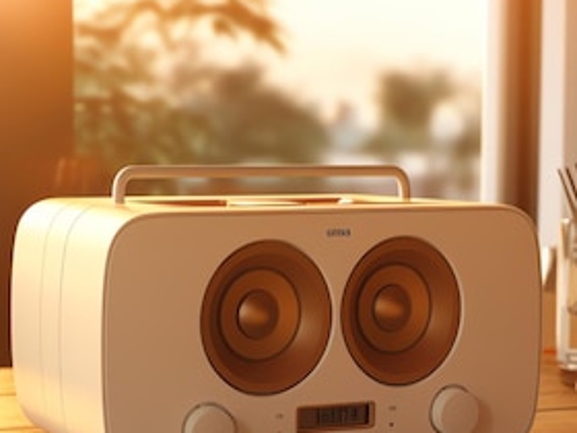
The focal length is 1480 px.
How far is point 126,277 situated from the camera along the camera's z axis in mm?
833

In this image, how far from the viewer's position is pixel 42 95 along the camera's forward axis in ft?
9.70

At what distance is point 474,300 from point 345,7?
253 cm

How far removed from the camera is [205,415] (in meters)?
0.84

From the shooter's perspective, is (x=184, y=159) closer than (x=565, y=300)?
No

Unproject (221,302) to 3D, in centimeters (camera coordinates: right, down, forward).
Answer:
(-4, 5, 87)

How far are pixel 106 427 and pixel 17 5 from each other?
221 centimetres

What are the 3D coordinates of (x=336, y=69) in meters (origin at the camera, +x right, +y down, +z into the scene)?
(0.11, -0.34, 3.40)

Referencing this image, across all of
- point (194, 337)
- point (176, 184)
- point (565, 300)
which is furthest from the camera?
point (176, 184)

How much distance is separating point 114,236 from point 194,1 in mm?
2436

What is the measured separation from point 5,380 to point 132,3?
189 cm

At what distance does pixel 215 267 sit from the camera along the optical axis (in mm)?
855

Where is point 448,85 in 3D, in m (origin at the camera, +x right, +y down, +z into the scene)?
(0.39, -0.32, 3.58)

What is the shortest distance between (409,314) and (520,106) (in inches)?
110

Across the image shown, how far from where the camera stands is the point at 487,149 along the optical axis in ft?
11.9

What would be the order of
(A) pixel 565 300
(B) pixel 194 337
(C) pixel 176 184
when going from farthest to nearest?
(C) pixel 176 184 > (A) pixel 565 300 > (B) pixel 194 337

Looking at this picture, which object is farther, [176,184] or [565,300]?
[176,184]

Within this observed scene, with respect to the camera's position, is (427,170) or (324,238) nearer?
(324,238)

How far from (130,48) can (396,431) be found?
7.61 feet

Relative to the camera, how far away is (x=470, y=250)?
3.04 ft

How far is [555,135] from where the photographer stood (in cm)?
359

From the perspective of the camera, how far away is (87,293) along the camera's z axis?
86 centimetres

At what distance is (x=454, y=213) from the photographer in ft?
3.02
